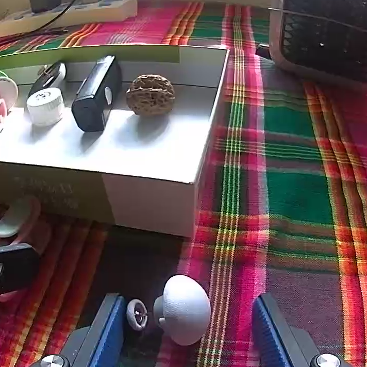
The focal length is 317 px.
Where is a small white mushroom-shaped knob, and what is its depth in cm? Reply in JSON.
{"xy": [184, 310], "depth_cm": 10.2}
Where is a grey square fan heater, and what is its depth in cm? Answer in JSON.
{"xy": [338, 31], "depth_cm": 19.9}
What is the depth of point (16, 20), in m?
0.385
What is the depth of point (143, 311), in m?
0.122
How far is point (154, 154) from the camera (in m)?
0.182
